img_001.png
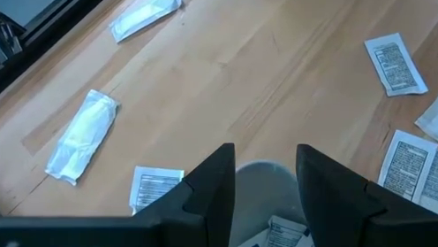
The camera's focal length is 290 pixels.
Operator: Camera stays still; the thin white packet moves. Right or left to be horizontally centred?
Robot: Right
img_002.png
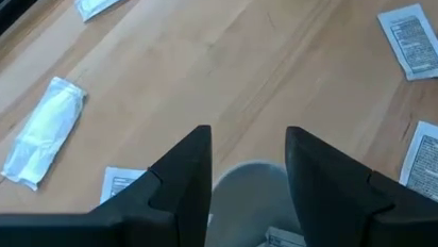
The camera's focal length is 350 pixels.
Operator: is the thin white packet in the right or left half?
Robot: Left
